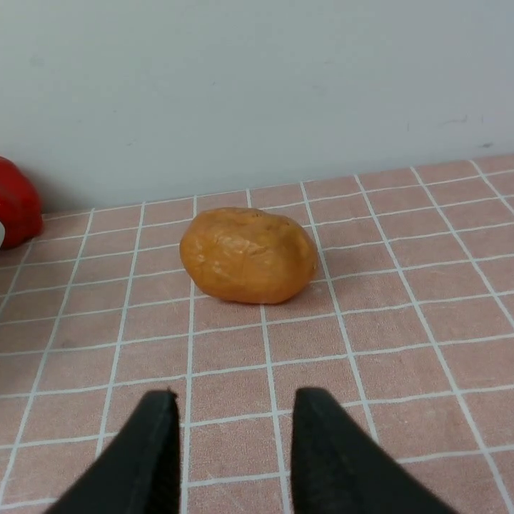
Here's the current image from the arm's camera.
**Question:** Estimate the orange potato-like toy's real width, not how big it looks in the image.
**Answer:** roughly 6.3 centimetres

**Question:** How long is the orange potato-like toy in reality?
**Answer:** Around 9.3 centimetres long.

